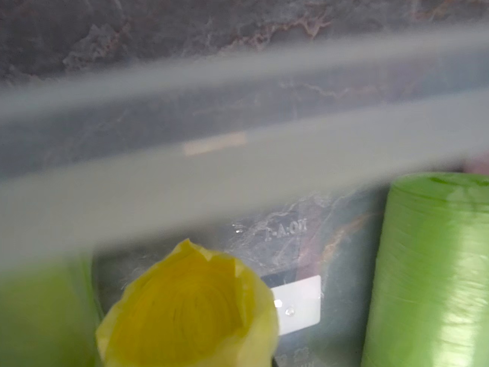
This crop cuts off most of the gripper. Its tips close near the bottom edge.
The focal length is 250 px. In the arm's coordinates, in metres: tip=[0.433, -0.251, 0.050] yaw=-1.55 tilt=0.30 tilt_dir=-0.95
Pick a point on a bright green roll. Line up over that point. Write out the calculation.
Bright green roll: at (463, 227)
Where the gripper would land: (192, 302)
Error right in the picture: about 0.102 m
Error up in the picture: about 0.043 m
Picture right, in the arm's axes = (cos(yaw), sin(yaw)) = (cos(-1.55), sin(-1.55)) = (0.021, -1.000)
Picture up, in the arm's axes = (-sin(yaw), cos(yaw)) = (1.000, 0.021)
Move = error right * picture right + error up * picture up = 0.102 * (0.021, -1.000) + 0.043 * (1.000, 0.021) = (0.045, -0.101) m
Goal = tip + move = (0.433, -0.251) + (0.045, -0.101) = (0.478, -0.352) m
Length of the move = sqrt(0.045^2 + (-0.101)^2) = 0.111 m
Already lined up (within 0.02 m)? 0.111 >= 0.02, so no
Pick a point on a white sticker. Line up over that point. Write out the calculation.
White sticker: at (298, 297)
Where the gripper would land: (192, 302)
Error right in the picture: about 0.058 m
Error up in the picture: about -0.004 m
Picture right, in the arm's axes = (cos(yaw), sin(yaw)) = (cos(-1.55), sin(-1.55)) = (0.021, -1.000)
Picture up, in the arm's axes = (-sin(yaw), cos(yaw)) = (1.000, 0.021)
Move = error right * picture right + error up * picture up = 0.058 * (0.021, -1.000) + (-0.004) * (1.000, 0.021) = (-0.003, -0.058) m
Goal = tip + move = (0.433, -0.251) + (-0.003, -0.058) = (0.430, -0.309) m
Length of the move = sqrt((-0.003)^2 + (-0.058)^2) = 0.058 m
Already lined up (within 0.02 m)? 0.058 >= 0.02, so no
